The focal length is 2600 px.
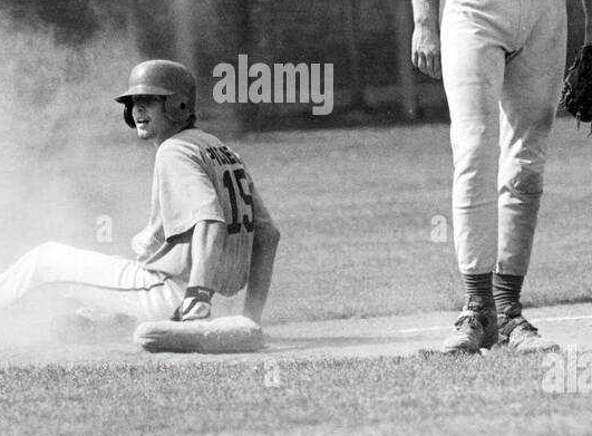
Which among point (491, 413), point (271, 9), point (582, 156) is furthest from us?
point (271, 9)

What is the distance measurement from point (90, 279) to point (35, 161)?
11.3m

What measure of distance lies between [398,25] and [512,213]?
759 inches

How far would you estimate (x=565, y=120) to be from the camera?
26.5 metres

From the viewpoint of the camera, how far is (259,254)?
32.7 feet

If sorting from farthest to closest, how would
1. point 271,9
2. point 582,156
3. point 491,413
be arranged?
point 271,9, point 582,156, point 491,413

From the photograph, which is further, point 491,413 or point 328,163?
point 328,163

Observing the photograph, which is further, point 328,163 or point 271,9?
point 271,9

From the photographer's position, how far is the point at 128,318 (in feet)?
33.1

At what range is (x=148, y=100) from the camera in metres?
9.88

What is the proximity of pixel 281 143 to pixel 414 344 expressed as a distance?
48.1 feet

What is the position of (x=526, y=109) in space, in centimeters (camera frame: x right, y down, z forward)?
(81, -38, 909)

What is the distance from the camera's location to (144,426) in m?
7.52

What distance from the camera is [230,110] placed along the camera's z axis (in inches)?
1041

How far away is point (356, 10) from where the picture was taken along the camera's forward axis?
29448 mm

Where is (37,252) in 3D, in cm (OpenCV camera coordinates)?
(-102, 14, 1021)

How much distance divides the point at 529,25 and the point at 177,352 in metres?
1.75

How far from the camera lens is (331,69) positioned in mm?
29248

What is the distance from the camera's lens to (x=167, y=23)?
2822 centimetres

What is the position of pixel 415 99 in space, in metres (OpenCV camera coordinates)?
(1.30, -1.29, 28.30)

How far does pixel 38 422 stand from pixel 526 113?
7.60 ft

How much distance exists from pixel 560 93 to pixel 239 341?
1.46m

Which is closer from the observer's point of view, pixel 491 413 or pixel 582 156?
pixel 491 413
